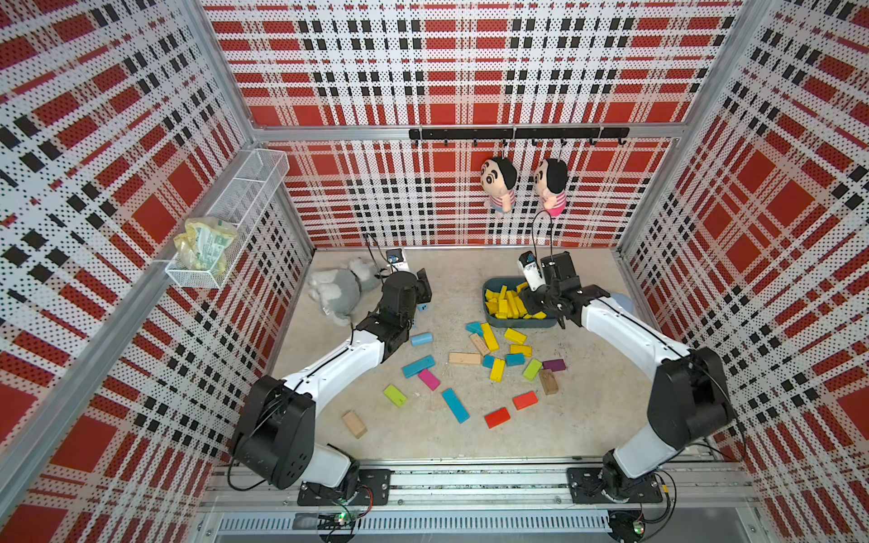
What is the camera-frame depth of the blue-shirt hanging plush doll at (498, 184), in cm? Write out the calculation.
Actual span: about 16.3 cm
Edges: (498, 156), (498, 212)
Apparent span = 212 - 156 = 56 px
Focal length: about 330 px
Distance = focal length * actual span / apparent span = 330 * 16.3 / 56 = 96.1 cm
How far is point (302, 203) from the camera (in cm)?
112.5
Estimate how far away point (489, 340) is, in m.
0.982
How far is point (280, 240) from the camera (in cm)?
109.6
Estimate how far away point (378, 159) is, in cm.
100.0
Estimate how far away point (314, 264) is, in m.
1.201
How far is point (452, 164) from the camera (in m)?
1.018
